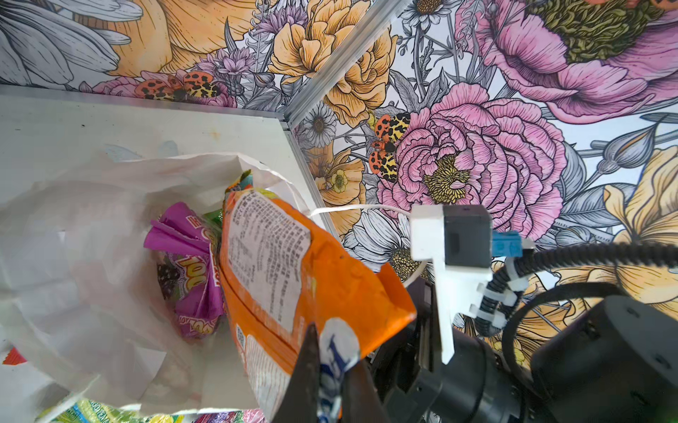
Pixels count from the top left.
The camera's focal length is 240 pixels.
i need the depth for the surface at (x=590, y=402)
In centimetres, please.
Estimated at 11.6 centimetres.
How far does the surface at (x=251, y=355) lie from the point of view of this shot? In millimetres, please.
Roughly 128 millimetres.
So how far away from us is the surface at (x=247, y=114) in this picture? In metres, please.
That's 0.627 metres.
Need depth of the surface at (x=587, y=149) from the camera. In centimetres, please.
It's roughly 38.4 centimetres from the lens.
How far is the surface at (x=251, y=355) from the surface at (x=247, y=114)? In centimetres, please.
60.6 centimetres or so.
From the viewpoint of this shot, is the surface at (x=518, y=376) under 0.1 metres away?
no
